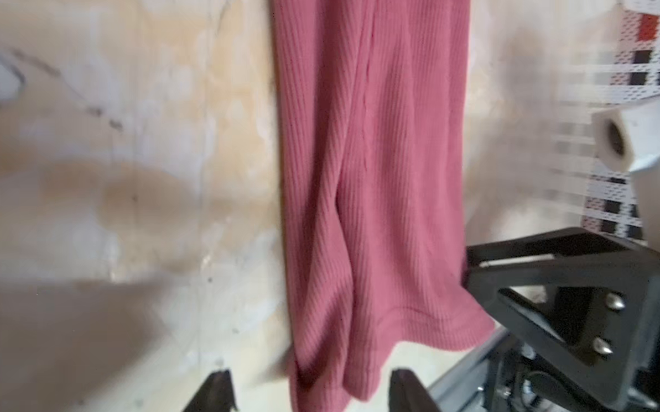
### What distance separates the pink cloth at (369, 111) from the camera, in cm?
The pink cloth at (369, 111) sits about 13.7 cm away.

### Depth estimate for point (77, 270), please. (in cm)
It's about 8.6 cm away.

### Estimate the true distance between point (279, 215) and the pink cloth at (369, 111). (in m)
Approximately 0.049 m.

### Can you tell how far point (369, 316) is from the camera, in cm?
It's about 13.9 cm away.

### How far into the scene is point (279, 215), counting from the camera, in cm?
It's 13.0 cm away.

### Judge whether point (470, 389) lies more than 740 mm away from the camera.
no

